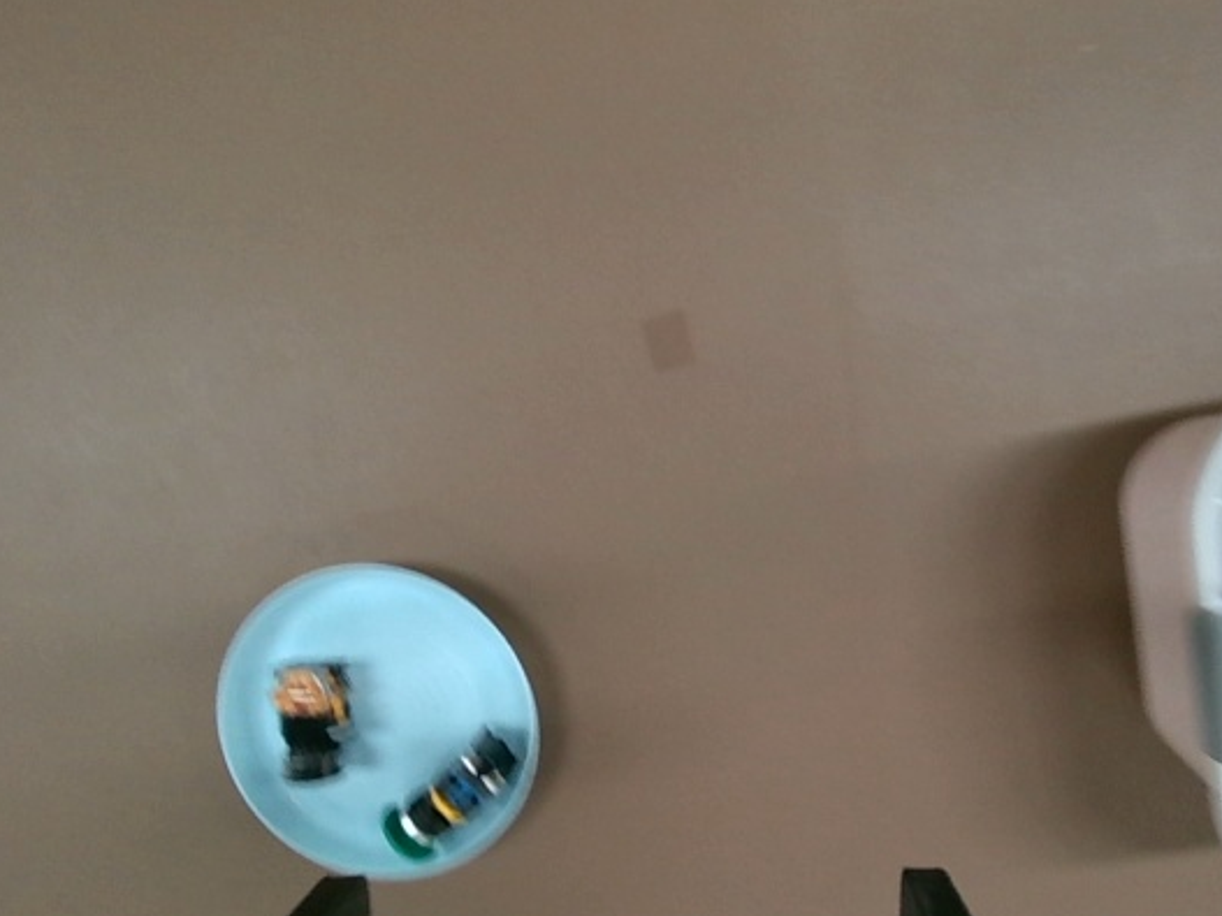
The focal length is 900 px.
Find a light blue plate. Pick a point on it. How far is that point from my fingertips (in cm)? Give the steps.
Where the fingertips would meet: at (641, 892), depth ≈ 16.4 cm
Light blue plate: at (437, 671), depth ≈ 52.2 cm
Ahead = object depth − fingertip depth = 52.2 − 16.4 = 35.8 cm
Right of the fingertips ≈ -14.2 cm
Down from the fingertips ≈ 0.7 cm
Total distance = √(ahead² + right² + down²) = √(35.8² + (-14.2)² + 0.7²) = 38.5 cm
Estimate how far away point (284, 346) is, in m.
0.500
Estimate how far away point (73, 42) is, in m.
0.481
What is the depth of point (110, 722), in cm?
53.7
